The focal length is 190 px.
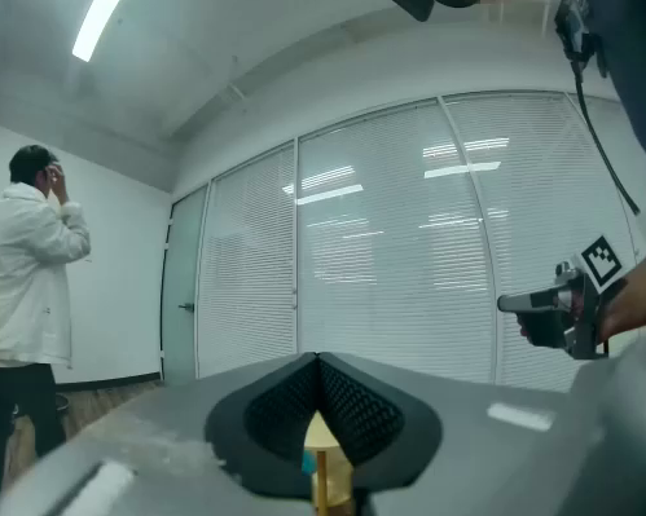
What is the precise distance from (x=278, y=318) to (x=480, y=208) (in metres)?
1.345

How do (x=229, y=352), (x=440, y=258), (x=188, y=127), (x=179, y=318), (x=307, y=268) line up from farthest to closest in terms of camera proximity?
(x=188, y=127) → (x=179, y=318) → (x=229, y=352) → (x=307, y=268) → (x=440, y=258)

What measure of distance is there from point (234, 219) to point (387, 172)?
4.137 ft

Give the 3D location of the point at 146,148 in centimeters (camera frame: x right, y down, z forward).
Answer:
(-235.4, -148.4, 180.8)

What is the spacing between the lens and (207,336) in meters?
1.520

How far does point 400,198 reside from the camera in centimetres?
103.6

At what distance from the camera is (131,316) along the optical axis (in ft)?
5.421

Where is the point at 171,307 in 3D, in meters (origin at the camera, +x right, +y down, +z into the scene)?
(-1.752, 0.597, 1.874)

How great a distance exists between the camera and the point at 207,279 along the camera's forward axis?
1.611 meters

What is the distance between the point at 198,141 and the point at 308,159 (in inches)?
77.83

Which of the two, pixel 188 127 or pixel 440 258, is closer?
pixel 440 258

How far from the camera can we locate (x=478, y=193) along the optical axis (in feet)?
2.831

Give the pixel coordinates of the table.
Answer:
(333, 472)

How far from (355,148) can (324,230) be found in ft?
1.968

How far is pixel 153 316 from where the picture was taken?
6.196 ft

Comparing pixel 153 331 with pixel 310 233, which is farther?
pixel 153 331

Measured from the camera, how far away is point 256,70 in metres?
1.506

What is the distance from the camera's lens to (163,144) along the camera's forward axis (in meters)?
2.026
